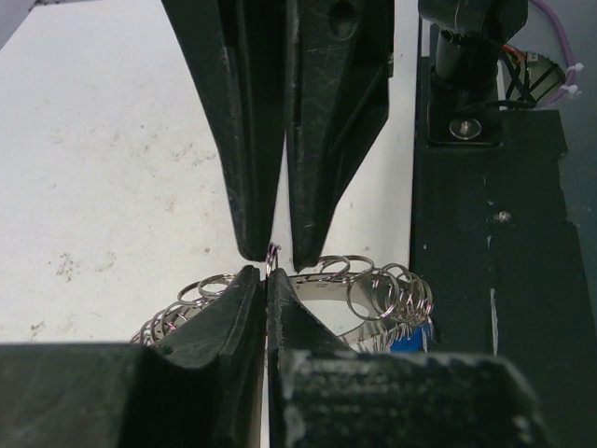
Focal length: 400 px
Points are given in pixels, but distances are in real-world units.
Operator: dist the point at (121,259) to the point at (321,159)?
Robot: The distance is about 34.8 cm.
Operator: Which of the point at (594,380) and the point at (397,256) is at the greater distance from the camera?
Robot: The point at (397,256) is further.
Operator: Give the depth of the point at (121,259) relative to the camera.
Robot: 41.3 cm from the camera.
